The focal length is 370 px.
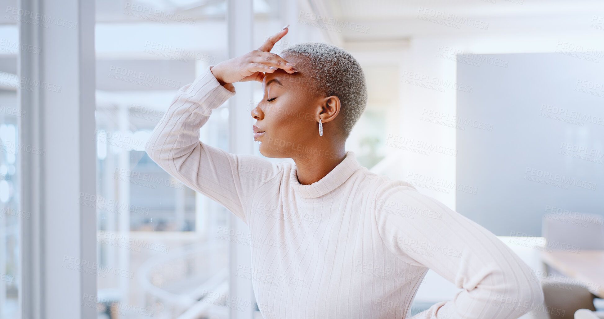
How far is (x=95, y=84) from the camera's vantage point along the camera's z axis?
0.88 metres

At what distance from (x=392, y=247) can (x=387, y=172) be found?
3073 mm

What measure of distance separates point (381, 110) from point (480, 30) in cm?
121

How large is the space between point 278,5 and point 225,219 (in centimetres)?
147

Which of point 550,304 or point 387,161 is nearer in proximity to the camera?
point 550,304

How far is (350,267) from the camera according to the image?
2.64 feet

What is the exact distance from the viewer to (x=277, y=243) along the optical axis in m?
0.92

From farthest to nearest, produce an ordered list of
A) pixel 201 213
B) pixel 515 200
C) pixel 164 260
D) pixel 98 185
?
pixel 515 200
pixel 201 213
pixel 164 260
pixel 98 185

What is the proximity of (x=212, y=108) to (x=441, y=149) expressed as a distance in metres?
3.12

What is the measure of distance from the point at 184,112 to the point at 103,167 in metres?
0.36

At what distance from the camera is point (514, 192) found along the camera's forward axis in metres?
3.36

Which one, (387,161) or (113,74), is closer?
(113,74)

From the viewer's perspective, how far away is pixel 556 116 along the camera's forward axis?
327 cm

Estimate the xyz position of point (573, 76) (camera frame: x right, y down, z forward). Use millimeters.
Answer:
(2382, -728, 3242)

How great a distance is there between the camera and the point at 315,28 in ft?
10.4

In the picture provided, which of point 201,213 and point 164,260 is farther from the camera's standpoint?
point 201,213

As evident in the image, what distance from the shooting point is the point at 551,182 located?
10.9 ft

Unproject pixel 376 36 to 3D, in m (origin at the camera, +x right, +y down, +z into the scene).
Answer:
(0.81, -1.34, 4.02)

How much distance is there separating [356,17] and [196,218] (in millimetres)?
2919

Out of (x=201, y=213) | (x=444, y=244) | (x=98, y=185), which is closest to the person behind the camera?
(x=444, y=244)

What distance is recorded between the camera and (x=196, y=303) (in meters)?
1.78

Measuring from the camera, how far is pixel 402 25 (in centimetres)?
392

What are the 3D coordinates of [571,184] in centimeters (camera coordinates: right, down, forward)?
(237, 22, 324)
